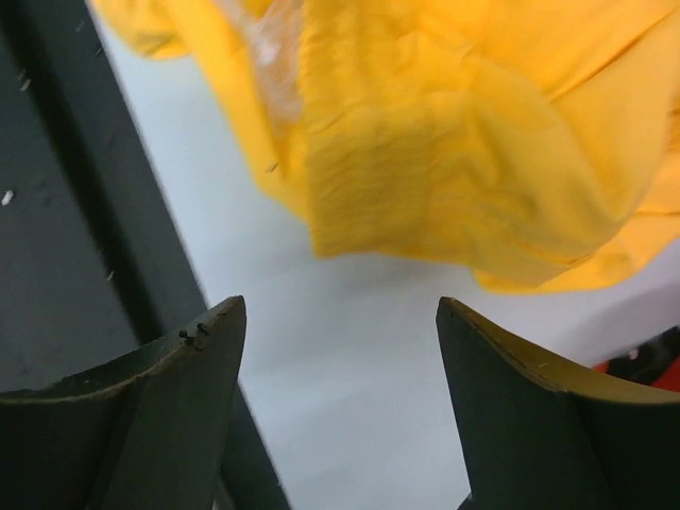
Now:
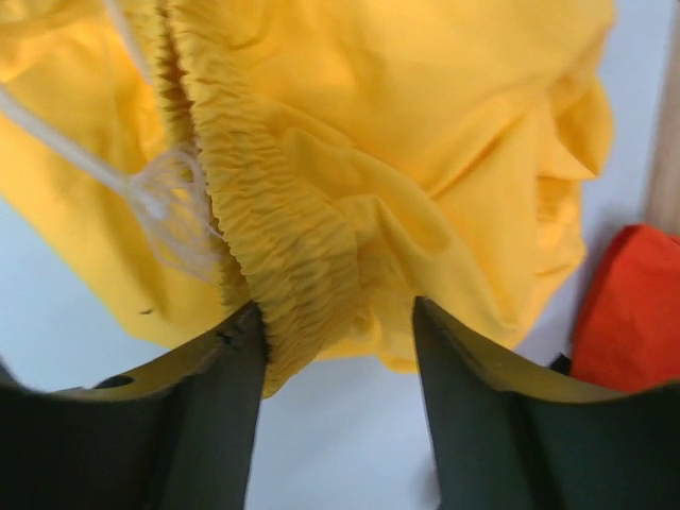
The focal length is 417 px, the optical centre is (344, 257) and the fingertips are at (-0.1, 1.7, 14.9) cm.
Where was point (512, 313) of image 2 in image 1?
[623, 207]
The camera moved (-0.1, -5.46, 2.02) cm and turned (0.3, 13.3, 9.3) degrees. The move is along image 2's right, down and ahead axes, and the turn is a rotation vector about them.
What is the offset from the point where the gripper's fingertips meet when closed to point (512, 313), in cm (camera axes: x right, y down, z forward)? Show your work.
In image 1: (623, 207)
Lens distortion: small
With the camera's turn undone = (623, 207) rotated by (-0.3, -13.3, -9.3) degrees = (490, 182)
Disparity in y = 182 − 313 = -131 px
Pixels from centre = 182 − 257 = -75 px
Depth = (focal length × move down − pixels from centre × move ahead) / disparity = (417 × (-5.46) − (-75) × 2.02) / (-131) = (-2276.82 − (-151.5)) / (-131) = -2125.32 / (-131) = 16.2 cm
Right of the camera = (x − centre x) × depth / focal length = (512 − 344) × 16.2 / 417 = 6.5 cm
Down from the camera = (y − centre y) × depth / focal length = (313 − 257) × 16.2 / 417 = 2.2 cm
From the fingertips = (right, down, depth) − fingertips = (6.5, 2.2, 16.2) − (-0.1, 1.7, 14.9) = (6.6, 0.5, 1.3) cm
Would closing now pinch that exact spot? no
